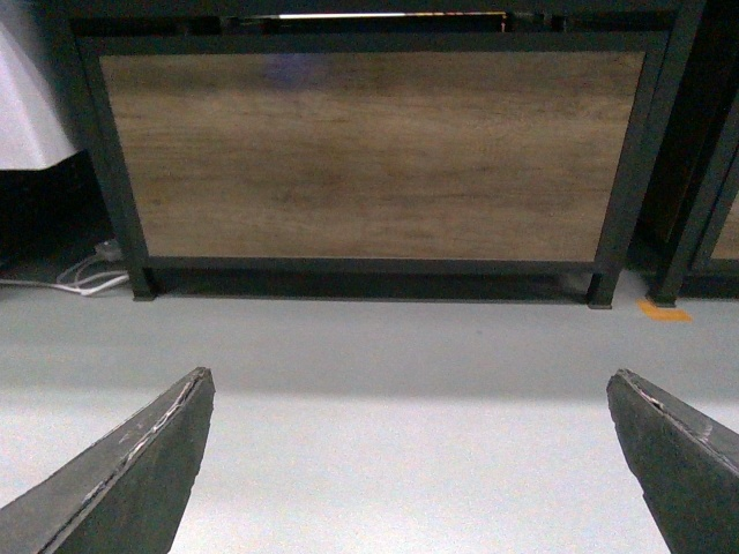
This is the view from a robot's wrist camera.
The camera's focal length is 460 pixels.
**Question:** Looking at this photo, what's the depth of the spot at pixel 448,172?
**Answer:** It's 86.3 cm away.

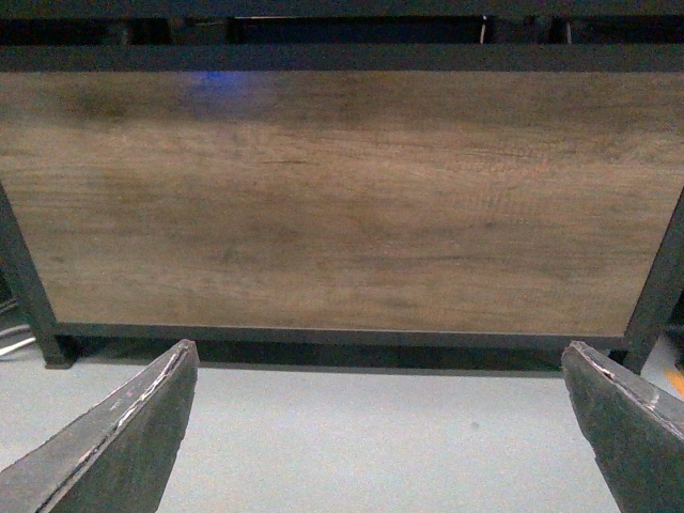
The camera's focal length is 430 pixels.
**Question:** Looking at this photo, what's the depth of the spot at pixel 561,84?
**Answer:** It's 50.6 cm away.

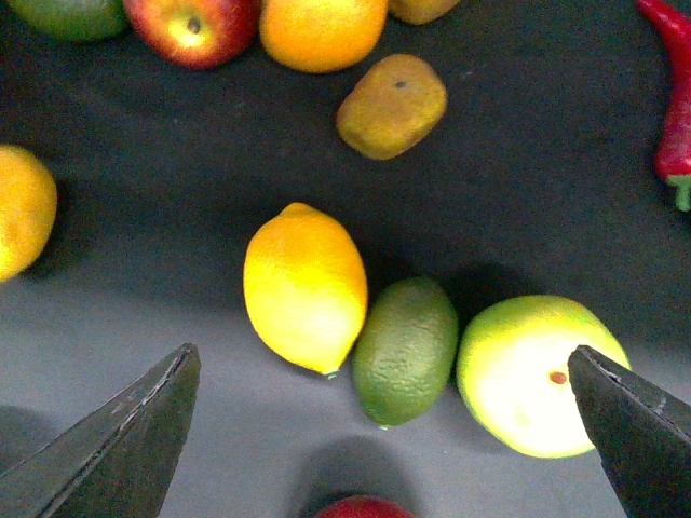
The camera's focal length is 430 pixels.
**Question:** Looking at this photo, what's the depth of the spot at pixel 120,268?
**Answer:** It's 25.9 cm away.

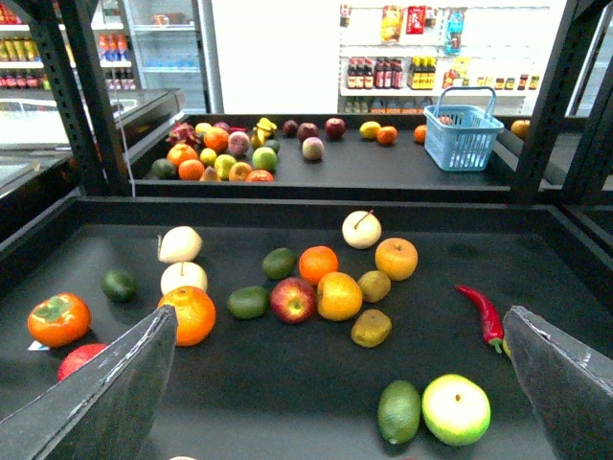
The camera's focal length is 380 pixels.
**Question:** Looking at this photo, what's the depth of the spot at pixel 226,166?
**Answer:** It's 129.3 cm away.

